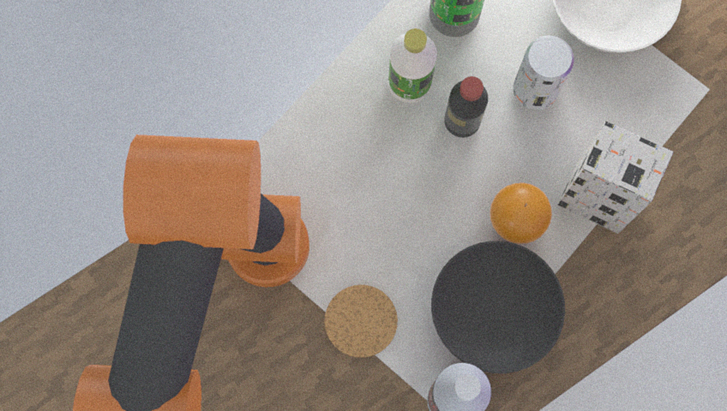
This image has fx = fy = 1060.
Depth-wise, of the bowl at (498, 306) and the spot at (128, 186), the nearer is the spot at (128, 186).
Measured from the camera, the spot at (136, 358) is 0.9 m away.
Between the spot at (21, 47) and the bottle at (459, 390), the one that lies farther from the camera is the spot at (21, 47).
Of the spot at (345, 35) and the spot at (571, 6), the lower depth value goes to the spot at (571, 6).
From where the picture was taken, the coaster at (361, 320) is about 1.4 m away.
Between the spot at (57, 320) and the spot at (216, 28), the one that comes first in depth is the spot at (57, 320).
